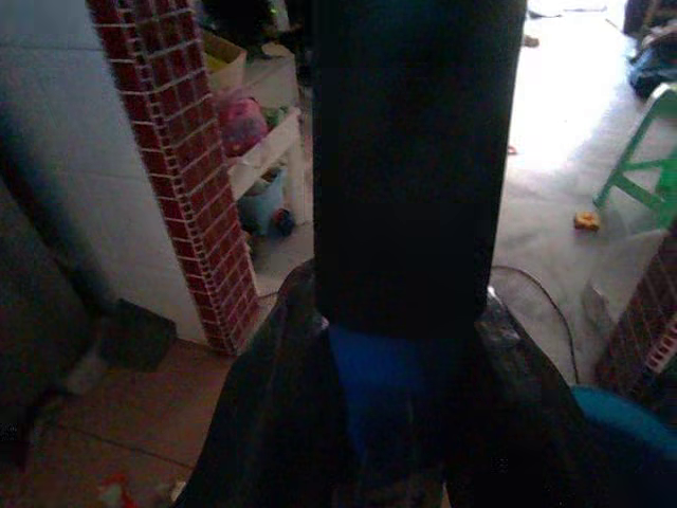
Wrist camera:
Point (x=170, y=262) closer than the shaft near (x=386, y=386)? Nope.
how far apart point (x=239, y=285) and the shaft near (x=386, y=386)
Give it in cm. Somewhere around 100.0 centimetres.
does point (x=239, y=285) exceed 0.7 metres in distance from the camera Yep.
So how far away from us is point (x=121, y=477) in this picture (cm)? Roughly 84.8 centimetres from the viewpoint.
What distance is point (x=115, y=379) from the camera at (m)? The depth is 1.017 metres.
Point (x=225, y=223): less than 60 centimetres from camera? Nope.
